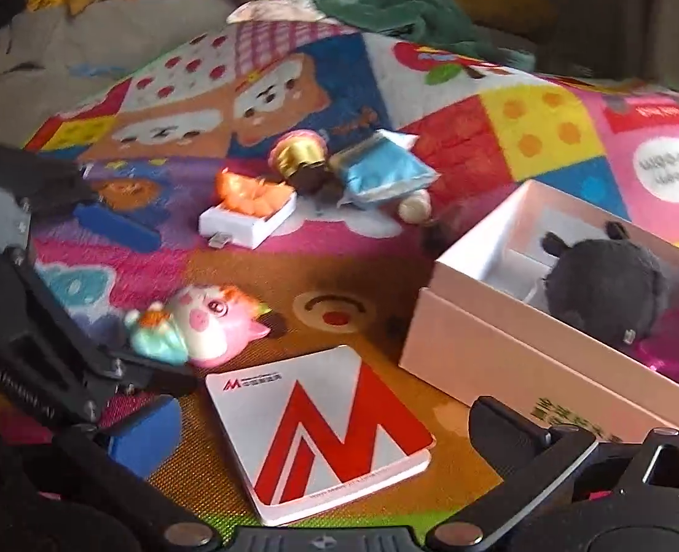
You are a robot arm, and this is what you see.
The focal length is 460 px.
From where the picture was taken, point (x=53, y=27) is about 1385mm away.
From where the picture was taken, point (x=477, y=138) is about 423mm away.
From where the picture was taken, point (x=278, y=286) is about 295mm away.
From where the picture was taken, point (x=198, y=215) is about 366mm away.
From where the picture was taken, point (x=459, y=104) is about 434mm away.
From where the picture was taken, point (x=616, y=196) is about 366mm away.
